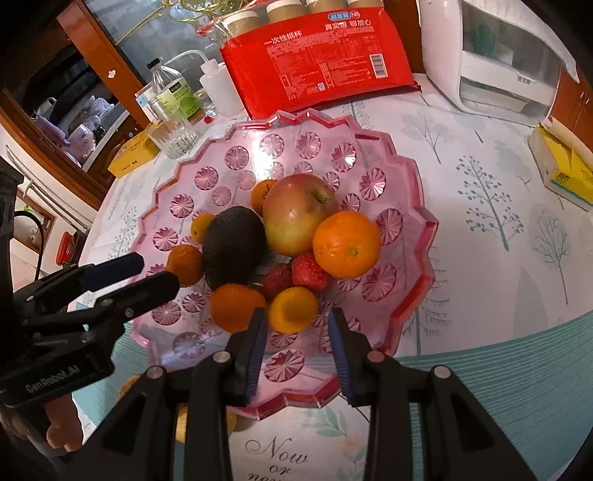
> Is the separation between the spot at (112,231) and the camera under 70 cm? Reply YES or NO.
YES
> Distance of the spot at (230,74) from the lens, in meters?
0.250
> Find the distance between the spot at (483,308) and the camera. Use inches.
5.7
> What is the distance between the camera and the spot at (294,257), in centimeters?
17.7
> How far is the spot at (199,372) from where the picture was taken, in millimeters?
67
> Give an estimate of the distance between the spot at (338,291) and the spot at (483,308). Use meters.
0.137
